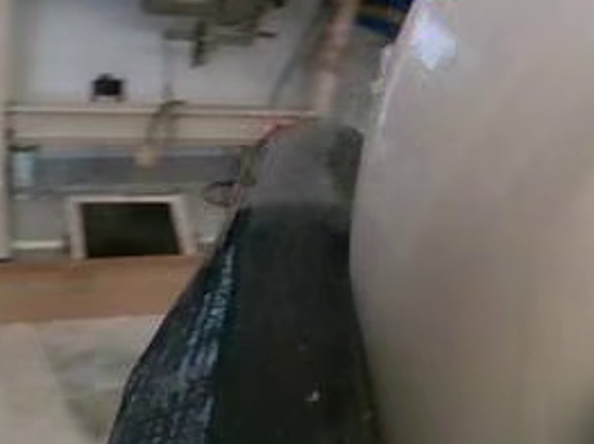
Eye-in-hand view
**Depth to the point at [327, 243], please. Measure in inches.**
2.7 inches.

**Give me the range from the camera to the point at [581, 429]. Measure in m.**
0.066 meters.

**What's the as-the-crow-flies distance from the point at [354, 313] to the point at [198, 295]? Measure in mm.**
12 millimeters.

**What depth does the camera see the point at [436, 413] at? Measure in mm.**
65 millimeters.

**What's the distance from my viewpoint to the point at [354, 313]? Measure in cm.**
6.5 centimeters.

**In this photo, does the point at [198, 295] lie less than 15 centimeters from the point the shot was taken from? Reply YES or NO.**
YES.

